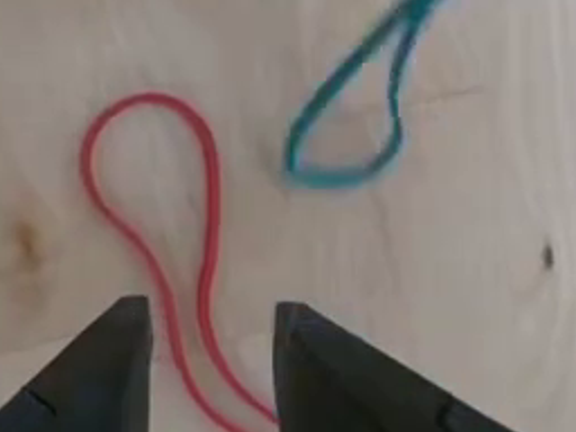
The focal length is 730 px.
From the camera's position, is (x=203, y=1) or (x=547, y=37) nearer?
(x=203, y=1)

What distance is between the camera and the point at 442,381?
190 millimetres

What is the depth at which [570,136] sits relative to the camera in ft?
0.66

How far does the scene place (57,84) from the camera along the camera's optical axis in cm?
14.3

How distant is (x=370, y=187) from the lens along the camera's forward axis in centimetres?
17.7

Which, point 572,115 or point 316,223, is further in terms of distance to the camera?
point 572,115

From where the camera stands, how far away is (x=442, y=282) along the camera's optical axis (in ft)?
0.61

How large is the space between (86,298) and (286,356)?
2.64 inches

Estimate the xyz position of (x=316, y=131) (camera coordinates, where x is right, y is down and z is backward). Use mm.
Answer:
(6, -19, -169)

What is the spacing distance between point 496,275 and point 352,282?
40 millimetres

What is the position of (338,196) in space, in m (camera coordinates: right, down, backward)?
(0.011, -0.004, -0.173)

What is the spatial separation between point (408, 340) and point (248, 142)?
63 mm

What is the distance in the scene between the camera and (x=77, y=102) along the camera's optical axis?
145mm

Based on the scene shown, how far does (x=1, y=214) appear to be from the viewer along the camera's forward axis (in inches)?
5.53

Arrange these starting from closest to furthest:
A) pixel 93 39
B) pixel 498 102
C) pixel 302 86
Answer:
1. pixel 93 39
2. pixel 302 86
3. pixel 498 102

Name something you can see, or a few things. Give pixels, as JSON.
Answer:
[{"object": "red band", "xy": [181, 221]}]

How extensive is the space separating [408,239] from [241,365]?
50 millimetres

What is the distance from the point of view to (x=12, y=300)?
14.3 cm
